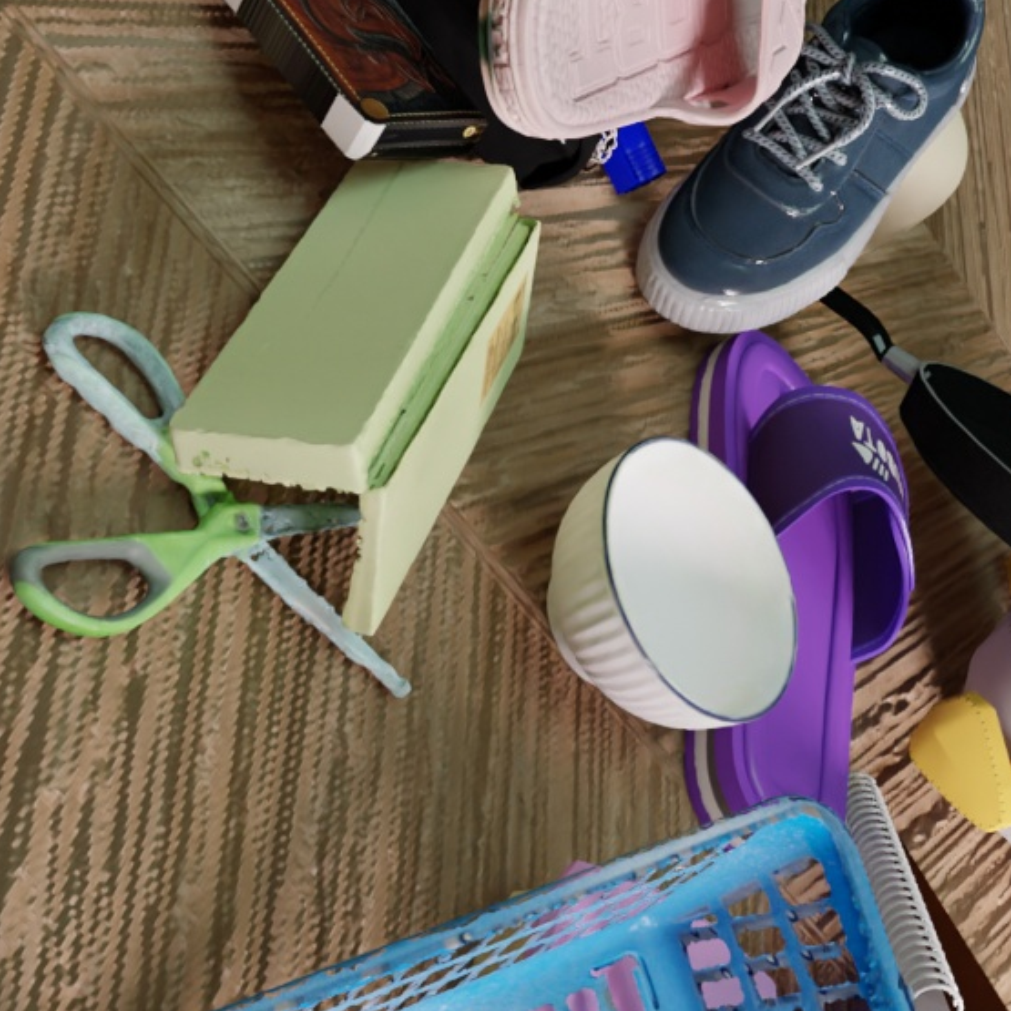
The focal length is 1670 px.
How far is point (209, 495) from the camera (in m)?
0.543
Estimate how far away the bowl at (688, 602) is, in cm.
67.3
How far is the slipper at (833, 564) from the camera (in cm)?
76.1
